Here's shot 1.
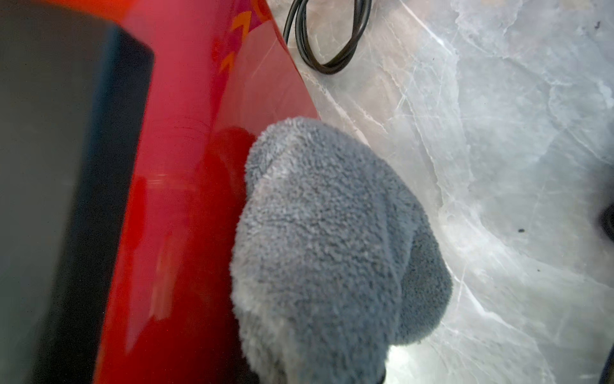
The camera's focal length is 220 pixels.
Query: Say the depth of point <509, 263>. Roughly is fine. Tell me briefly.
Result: The estimated depth of point <509, 263> from the camera is 18cm.
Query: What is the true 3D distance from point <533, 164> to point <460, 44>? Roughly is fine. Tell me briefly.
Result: From point <533, 164> to point <460, 44> it is 13cm.
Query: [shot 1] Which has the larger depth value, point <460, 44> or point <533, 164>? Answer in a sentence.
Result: Out of point <460, 44> and point <533, 164>, the one further from the camera is point <460, 44>.
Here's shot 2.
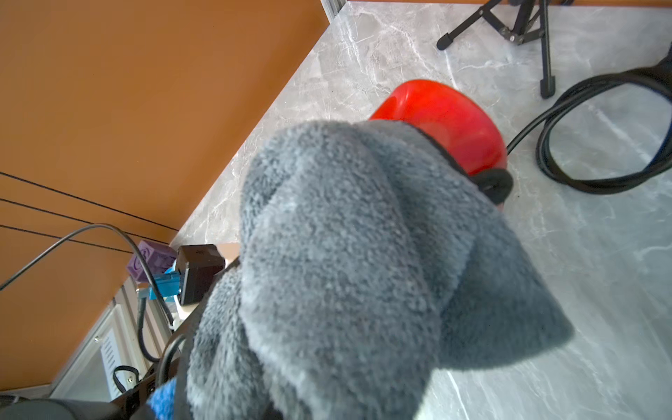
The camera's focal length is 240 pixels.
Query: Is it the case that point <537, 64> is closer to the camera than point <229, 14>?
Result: Yes.
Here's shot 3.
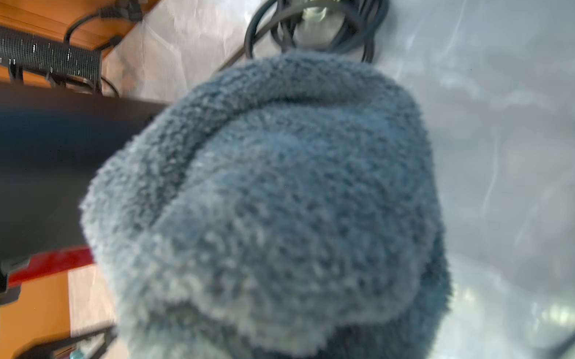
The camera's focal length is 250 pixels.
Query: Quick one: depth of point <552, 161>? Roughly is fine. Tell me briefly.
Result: The estimated depth of point <552, 161> from the camera is 13cm.
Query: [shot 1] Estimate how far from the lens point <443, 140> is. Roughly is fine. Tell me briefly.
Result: By my estimate, point <443, 140> is 21cm from the camera.
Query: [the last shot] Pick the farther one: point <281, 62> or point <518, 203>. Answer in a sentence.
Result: As for point <281, 62> and point <518, 203>, the farther away is point <518, 203>.
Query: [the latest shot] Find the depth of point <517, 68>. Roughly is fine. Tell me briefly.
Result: The distance between the lens and point <517, 68> is 14cm.
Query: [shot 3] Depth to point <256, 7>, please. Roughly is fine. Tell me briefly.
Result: The scene depth at point <256, 7> is 22cm.
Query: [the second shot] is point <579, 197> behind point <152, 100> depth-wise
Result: No.
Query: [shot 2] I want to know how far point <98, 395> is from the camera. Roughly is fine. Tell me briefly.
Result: Point <98, 395> has a depth from the camera of 41cm.
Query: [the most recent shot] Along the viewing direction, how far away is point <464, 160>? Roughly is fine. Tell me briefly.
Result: The scene depth at point <464, 160> is 15cm.
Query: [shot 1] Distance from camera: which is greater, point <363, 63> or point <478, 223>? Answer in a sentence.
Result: Out of point <363, 63> and point <478, 223>, the one further from the camera is point <363, 63>.
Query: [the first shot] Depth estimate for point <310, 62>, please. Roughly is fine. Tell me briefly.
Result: By my estimate, point <310, 62> is 24cm from the camera.
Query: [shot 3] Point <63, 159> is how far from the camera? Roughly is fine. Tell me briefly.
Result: The depth of point <63, 159> is 17cm.
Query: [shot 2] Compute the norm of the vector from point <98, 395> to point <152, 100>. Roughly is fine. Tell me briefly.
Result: Measured in 3D, the distance from point <98, 395> to point <152, 100> is 49cm.
